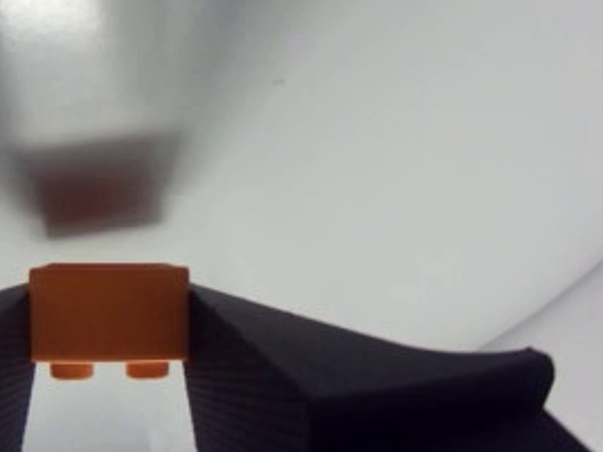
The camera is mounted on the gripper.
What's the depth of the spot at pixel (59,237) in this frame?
That's 4.6 inches.
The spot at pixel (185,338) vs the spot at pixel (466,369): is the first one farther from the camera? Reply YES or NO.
YES.
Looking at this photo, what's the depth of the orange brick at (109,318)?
Estimated at 3.6 inches.
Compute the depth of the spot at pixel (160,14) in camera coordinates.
That's 3.0 inches.
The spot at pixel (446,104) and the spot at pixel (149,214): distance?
3.3 inches
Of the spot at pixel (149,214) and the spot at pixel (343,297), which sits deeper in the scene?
The spot at pixel (343,297) lies farther out.
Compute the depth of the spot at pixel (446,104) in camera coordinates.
About 5.2 inches.
